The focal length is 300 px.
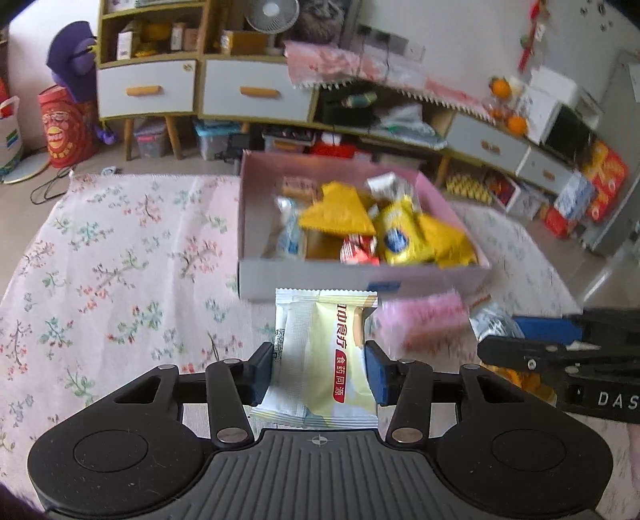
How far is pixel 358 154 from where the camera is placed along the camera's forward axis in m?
1.04

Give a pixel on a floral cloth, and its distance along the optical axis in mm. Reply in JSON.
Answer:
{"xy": [120, 260], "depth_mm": 241}

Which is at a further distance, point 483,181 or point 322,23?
point 483,181

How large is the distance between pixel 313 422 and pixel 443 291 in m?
0.21

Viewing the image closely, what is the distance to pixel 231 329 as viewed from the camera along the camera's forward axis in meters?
0.22

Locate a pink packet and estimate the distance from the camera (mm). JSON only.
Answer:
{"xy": [424, 324], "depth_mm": 233}

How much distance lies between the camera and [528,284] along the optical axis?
35.8cm

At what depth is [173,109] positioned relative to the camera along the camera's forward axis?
781 millimetres

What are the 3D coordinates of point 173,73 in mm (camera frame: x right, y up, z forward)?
(-461, 633, 690)

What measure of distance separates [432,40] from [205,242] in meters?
1.31

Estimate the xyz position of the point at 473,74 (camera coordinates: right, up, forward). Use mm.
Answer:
(708, 941, 1023)

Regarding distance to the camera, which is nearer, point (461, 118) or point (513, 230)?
point (513, 230)

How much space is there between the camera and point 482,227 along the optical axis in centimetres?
43.3

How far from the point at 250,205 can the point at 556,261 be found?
4.911 feet

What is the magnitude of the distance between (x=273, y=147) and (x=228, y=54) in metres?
0.39

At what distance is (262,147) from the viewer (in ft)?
3.35

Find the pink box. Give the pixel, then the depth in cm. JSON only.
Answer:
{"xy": [312, 280], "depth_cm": 23.6}

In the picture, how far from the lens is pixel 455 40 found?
35.65 inches

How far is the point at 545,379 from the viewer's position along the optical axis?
0.369 feet

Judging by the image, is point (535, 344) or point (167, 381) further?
point (535, 344)
